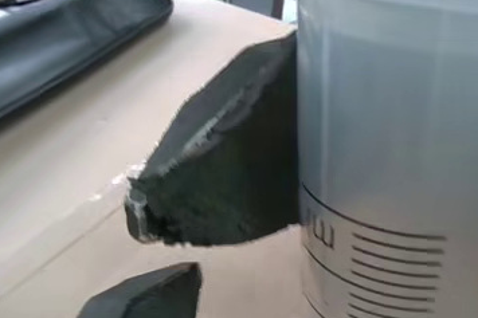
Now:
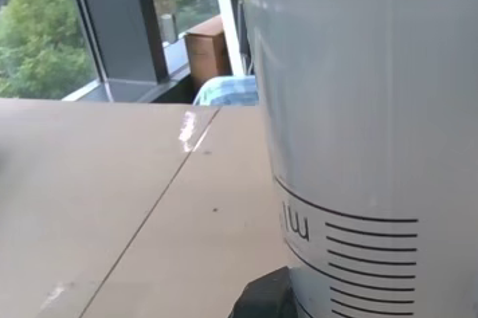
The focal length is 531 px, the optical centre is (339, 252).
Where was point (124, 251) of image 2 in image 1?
hidden
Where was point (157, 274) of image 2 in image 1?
hidden
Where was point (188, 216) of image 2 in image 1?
hidden
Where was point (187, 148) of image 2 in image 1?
hidden
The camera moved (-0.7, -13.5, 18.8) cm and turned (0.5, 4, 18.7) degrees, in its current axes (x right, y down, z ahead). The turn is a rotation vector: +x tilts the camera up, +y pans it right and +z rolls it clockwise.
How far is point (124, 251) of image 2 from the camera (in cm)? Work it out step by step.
Match in image 1: hidden, so can't triangulate
Depth: about 29.1 cm
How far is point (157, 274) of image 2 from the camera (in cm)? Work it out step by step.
Match in image 1: hidden, so can't triangulate
Depth: about 27.7 cm
